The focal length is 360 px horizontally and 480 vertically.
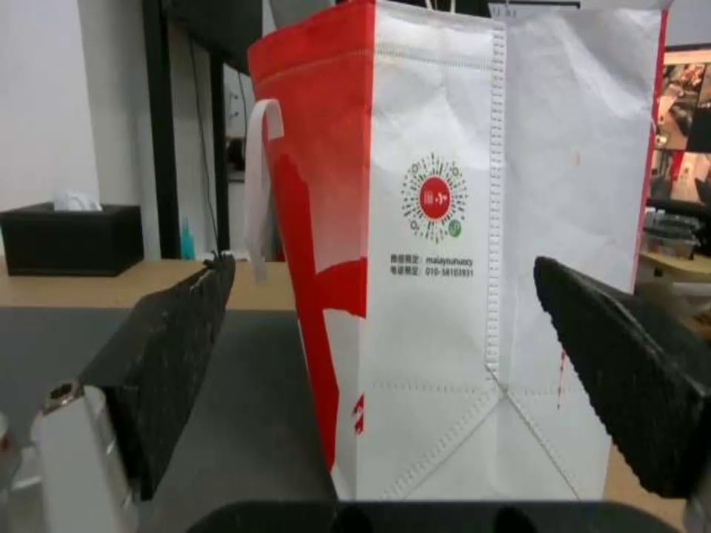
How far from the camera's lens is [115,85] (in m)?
0.85

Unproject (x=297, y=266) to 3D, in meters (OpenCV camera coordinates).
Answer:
(-0.047, 0.001, 0.288)

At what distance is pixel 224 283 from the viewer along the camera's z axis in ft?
0.37

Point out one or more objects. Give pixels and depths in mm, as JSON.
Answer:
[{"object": "bag", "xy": [474, 243], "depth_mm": 239}]

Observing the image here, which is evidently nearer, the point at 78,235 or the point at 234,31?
the point at 78,235

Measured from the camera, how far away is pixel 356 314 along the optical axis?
0.809 ft

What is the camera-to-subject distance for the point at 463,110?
0.24m

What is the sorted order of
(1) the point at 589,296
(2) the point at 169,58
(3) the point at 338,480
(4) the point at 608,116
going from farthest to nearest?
1. (2) the point at 169,58
2. (3) the point at 338,480
3. (4) the point at 608,116
4. (1) the point at 589,296

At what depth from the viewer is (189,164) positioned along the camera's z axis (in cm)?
119.9

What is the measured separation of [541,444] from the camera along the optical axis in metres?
0.26

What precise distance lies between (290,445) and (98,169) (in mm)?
755

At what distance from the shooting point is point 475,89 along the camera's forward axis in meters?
0.24

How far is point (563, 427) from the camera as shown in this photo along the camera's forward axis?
0.839 feet

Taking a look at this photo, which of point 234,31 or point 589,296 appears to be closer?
point 589,296

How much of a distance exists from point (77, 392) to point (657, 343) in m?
0.12

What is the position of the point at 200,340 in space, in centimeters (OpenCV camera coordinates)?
(-4.2, 1.5, 9.6)

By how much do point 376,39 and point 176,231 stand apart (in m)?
0.92

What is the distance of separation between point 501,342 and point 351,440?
0.389 ft
